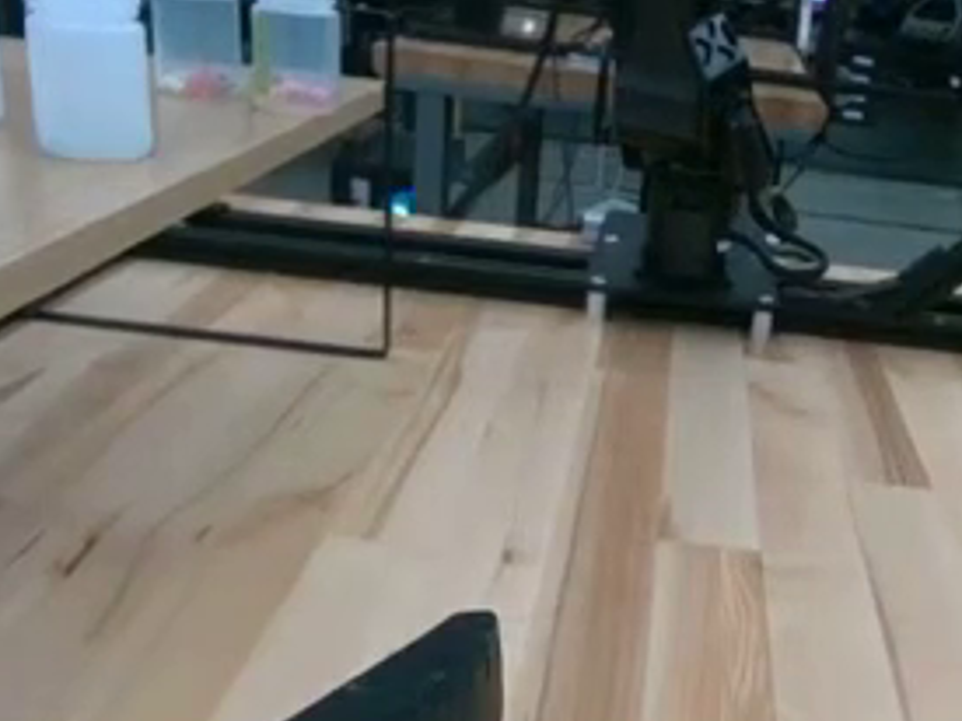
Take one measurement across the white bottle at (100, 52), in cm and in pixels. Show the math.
True size ~ 3.5 cm
Opposite edges: (28, 58), (143, 50)
Size in pixels = sqrt((143 - 28)**2 + (58 - 50)**2) = 115 px
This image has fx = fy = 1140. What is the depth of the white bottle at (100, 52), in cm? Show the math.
Distance = focal length * true size / size in pixels = 1140 * 3.5 / 115 = 34.7 cm
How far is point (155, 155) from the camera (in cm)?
37.2
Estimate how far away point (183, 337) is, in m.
0.621
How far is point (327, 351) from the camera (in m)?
0.628
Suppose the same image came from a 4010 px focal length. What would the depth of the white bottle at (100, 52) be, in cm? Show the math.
Distance = focal length * true size / size in pixels = 4010 * 3.5 / 115 = 122.0 cm
